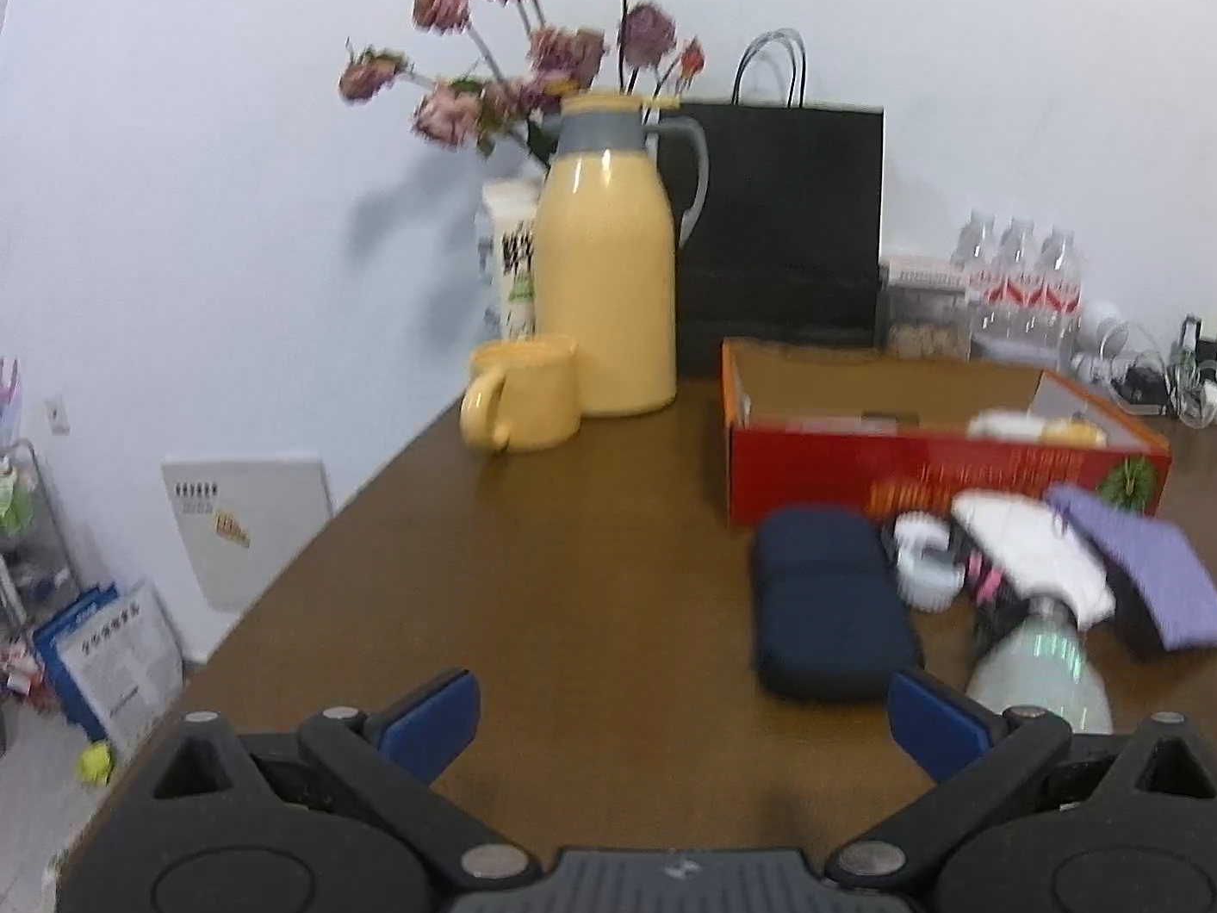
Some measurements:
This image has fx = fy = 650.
Leaving out the nearer of the yellow jug and the pale green bottle at [1043, 668] to the camera, is the pale green bottle at [1043, 668] the one left?
no

Which direction word would guide someone correctly about where the dark navy pouch is relative to the pale green bottle at [1043, 668], right or left?
left

Ranked by vertical place in the image, with rank 1 nearest the top edge, which of the yellow jug or the pale green bottle at [1043, 668] has the higher-numbered rank?
the pale green bottle

The white cloth at [1034, 556] gets reached by a sideways scan starting at the image centre if the scan goes which way, left or right?
right

To move the pale green bottle at [1043, 668] toward the frame edge it is already nearest, should the wrist yaw left or right?
left

Does the right half of the photo contain more or less of the dark navy pouch than the left half?
more

